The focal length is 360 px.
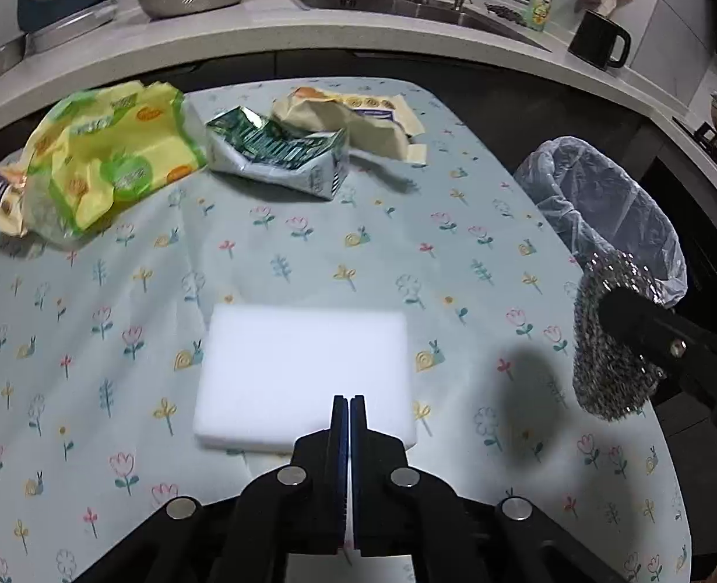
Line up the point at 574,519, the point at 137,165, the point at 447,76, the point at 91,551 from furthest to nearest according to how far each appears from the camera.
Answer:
the point at 447,76 → the point at 137,165 → the point at 574,519 → the point at 91,551

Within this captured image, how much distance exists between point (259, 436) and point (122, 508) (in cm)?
9.2

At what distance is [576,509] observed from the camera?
0.154 metres

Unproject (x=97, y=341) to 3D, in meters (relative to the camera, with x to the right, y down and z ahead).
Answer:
(-0.163, 0.029, 0.180)

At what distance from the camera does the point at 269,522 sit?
6.0 centimetres

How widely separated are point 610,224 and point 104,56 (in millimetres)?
791

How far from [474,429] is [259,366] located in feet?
0.391

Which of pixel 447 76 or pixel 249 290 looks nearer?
pixel 249 290

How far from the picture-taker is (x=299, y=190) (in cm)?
27.3

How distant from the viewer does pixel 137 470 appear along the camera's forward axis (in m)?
0.144

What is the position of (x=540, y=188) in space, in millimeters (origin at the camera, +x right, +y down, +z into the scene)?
(197, -113, 344)

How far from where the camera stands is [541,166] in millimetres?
346

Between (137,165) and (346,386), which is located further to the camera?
(137,165)

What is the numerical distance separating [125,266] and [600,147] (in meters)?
1.097

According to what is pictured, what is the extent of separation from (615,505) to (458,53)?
0.630 m

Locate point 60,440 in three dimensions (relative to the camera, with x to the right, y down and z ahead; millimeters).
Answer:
(-173, 84, 141)

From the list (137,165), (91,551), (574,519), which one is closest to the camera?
(91,551)

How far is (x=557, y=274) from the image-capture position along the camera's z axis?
256mm

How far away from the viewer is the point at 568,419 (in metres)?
0.187

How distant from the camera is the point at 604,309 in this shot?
0.369 feet

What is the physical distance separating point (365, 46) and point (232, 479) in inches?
21.84

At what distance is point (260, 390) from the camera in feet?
0.513

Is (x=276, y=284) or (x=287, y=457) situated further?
(x=276, y=284)
